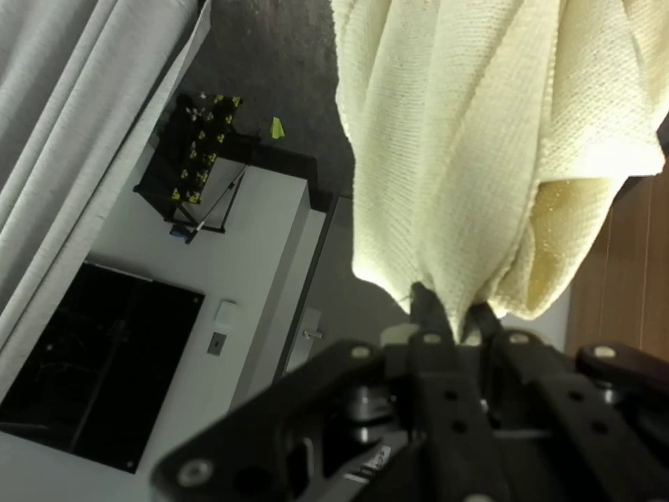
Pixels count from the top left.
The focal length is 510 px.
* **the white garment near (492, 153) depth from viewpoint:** 0.13 metres.
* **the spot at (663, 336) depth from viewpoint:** 1.81 metres.
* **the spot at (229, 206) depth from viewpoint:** 3.19 metres.
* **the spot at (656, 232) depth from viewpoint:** 2.15 metres.
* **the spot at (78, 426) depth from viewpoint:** 2.71 metres.
